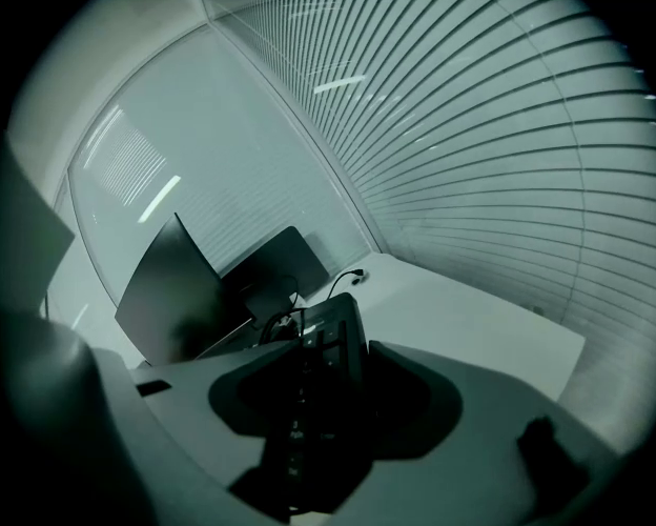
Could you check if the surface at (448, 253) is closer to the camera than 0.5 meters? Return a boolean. True
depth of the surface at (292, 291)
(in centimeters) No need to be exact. 55 centimeters.
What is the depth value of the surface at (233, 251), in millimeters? 539 millimeters.
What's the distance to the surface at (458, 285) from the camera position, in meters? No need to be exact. 0.23 meters.
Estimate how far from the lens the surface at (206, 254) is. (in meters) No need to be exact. 0.52 meters.
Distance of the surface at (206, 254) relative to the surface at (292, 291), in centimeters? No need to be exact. 36 centimeters.
